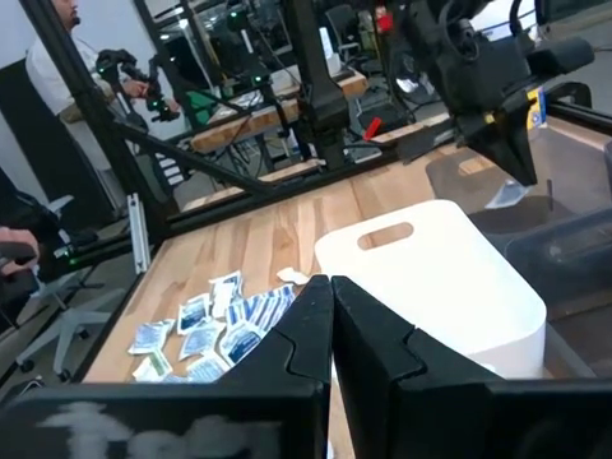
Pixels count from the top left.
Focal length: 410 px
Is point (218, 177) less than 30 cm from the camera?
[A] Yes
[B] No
[B] No
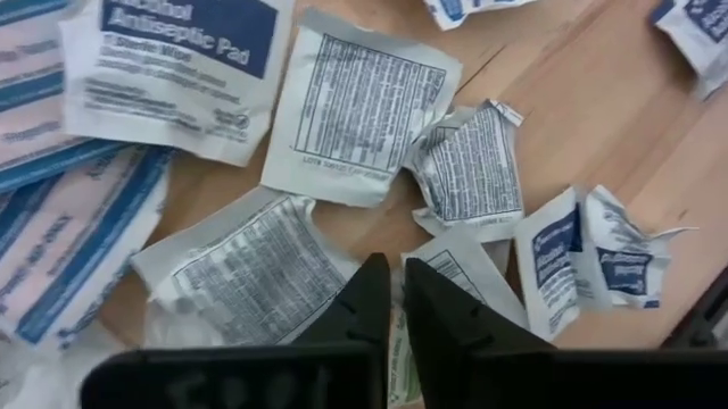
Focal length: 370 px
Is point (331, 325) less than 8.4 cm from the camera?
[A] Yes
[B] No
[A] Yes
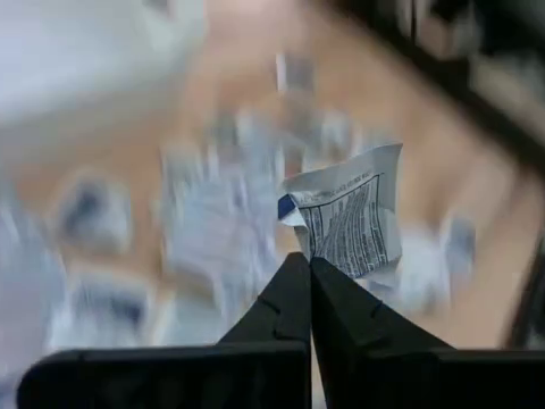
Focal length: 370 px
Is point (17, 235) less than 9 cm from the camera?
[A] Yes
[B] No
[B] No
